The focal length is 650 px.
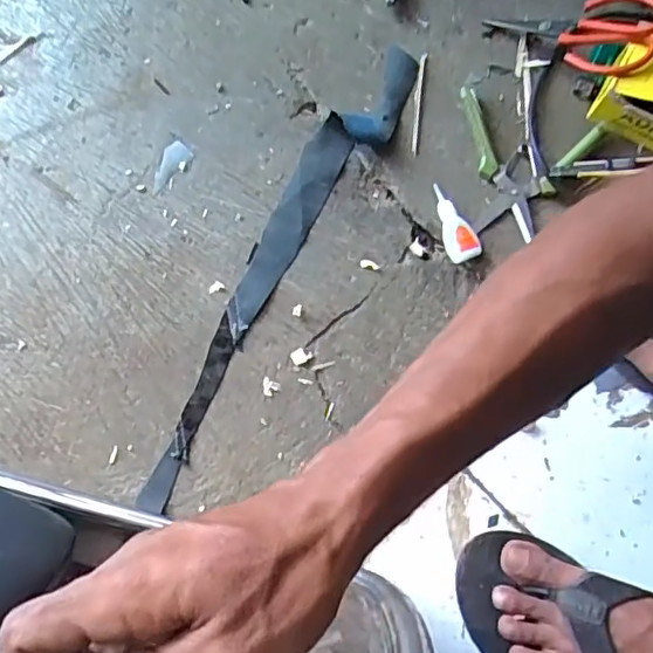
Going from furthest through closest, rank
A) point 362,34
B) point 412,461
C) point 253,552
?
point 362,34 → point 412,461 → point 253,552

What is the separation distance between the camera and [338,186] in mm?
648

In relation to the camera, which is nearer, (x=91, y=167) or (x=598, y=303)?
(x=598, y=303)

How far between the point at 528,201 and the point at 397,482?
46.0 centimetres

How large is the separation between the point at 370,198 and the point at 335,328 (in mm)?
138

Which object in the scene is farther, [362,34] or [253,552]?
[362,34]

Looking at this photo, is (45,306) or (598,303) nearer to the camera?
(598,303)

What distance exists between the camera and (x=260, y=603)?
0.744 ft

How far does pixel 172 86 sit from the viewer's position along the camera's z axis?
65.9cm

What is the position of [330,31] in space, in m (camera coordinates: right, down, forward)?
(0.004, -0.307, 0.675)

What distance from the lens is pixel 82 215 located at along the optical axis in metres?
0.635

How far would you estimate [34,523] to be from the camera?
510 mm

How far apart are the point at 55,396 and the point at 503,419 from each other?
449mm

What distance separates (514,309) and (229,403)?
14.23 inches

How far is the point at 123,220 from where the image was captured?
636 mm

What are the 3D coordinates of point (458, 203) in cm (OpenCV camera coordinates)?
(13.1, -12.3, 64.6)

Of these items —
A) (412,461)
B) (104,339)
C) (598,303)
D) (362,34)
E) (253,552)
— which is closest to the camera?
(253,552)

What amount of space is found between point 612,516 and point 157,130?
0.562m

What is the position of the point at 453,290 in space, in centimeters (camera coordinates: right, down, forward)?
(12.3, -3.5, 63.1)

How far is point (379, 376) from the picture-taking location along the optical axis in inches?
24.09

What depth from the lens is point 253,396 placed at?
1.975 feet

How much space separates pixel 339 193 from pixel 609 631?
443mm

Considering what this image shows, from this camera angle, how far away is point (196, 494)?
58.5cm
